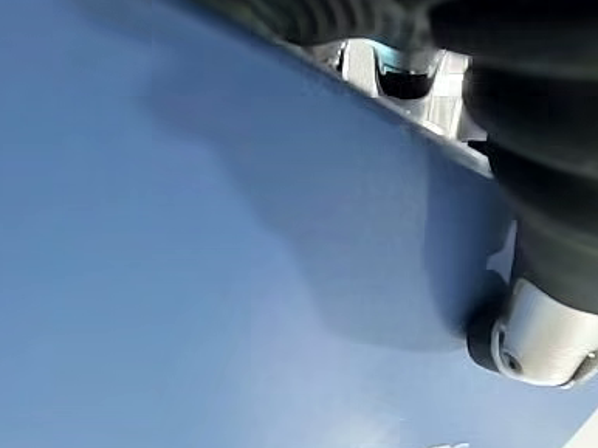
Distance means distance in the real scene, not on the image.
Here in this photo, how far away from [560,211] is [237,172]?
0.045 m

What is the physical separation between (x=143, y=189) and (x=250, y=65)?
0.021m

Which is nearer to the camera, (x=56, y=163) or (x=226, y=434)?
(x=56, y=163)

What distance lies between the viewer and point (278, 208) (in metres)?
0.077

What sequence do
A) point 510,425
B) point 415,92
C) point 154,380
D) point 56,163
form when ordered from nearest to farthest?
point 56,163 → point 154,380 → point 415,92 → point 510,425

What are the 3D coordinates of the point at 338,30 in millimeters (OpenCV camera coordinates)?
(6, -29, 80)

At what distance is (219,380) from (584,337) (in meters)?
0.067

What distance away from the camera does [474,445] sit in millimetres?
148

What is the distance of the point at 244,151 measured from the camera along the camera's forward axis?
71 mm

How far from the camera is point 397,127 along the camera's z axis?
7.7 centimetres

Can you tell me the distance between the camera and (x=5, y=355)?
2.86 inches

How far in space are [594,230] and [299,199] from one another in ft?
0.139

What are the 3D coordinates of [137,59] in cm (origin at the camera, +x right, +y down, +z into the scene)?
(-1.8, -1.9, 6.3)

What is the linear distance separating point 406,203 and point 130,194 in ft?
0.145

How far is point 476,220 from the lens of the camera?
0.310 ft

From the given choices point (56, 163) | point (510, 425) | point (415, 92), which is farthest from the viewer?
point (510, 425)

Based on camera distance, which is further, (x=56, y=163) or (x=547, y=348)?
(x=547, y=348)

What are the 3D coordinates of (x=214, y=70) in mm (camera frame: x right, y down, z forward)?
(-10, -19, 66)

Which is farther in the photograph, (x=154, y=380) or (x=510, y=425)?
(x=510, y=425)

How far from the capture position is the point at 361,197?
8.1 centimetres

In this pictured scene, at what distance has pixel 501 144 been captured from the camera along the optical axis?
69mm

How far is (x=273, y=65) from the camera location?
6.8 centimetres
